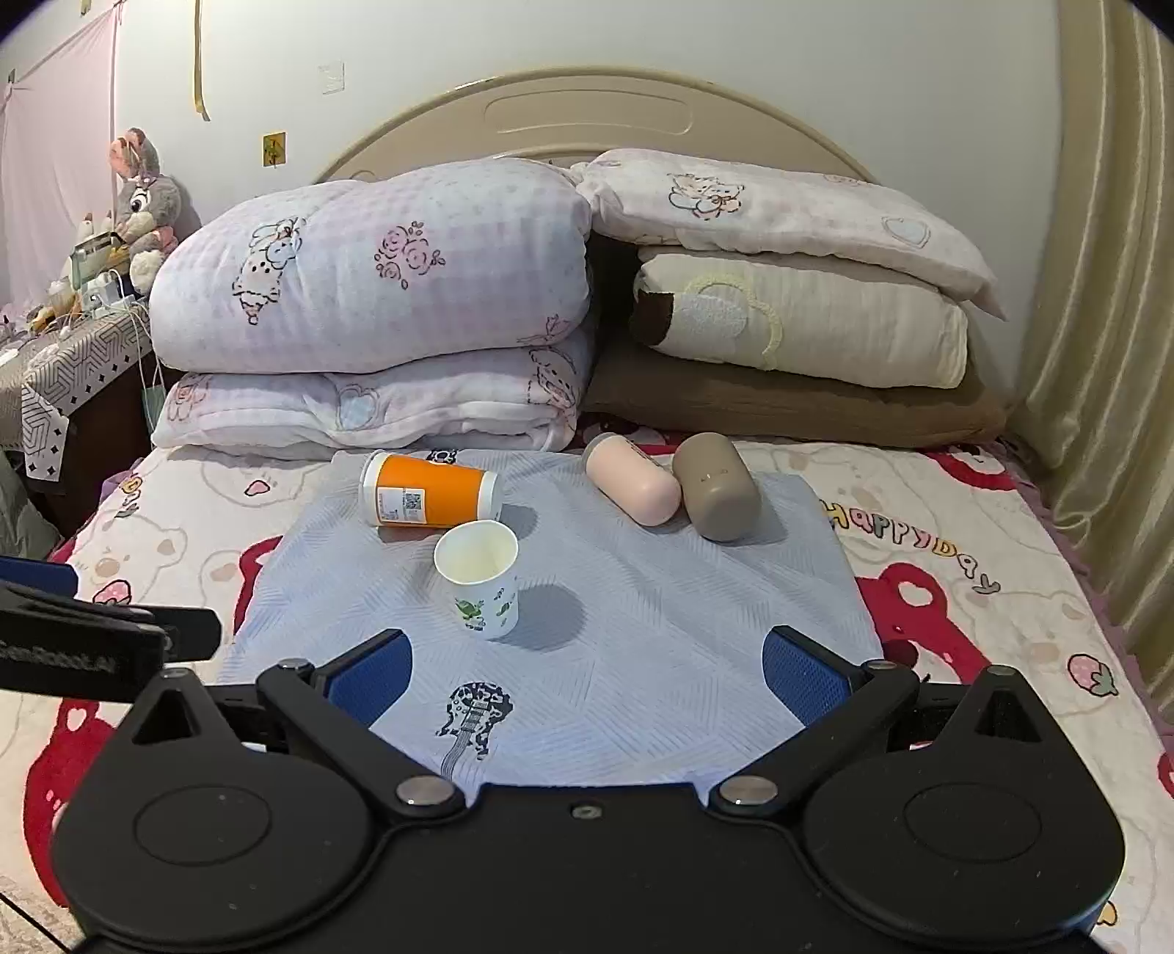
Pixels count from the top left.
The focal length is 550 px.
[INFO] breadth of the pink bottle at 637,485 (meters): 0.057
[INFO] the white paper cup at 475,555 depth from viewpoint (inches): 16.8
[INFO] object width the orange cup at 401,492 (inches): 2.4
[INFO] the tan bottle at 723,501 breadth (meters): 0.069
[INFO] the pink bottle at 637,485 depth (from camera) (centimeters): 53.6
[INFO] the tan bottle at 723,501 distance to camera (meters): 0.500
